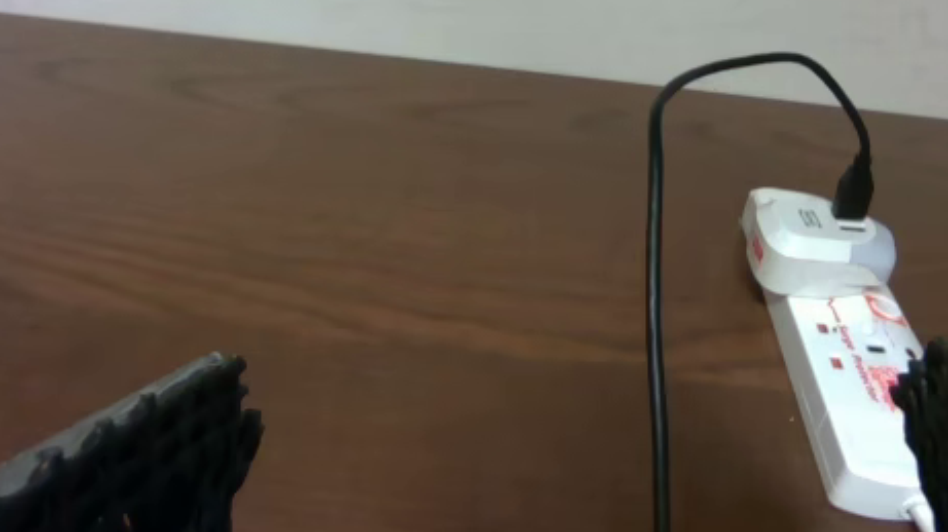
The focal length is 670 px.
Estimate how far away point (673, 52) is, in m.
0.613
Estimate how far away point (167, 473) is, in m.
0.079
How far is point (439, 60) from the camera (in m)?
0.630
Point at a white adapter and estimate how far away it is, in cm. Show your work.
Pixel: (819, 257)
Edge pixels: (791, 373), (919, 341)
Span in pixels = sqrt((919 - 791)**2 + (373 - 341)**2) = 132 px
True span ~ 6.7 cm
Depth = focal length * true span / span in pixels = 670 * 6.7 / 132 = 34.0 cm
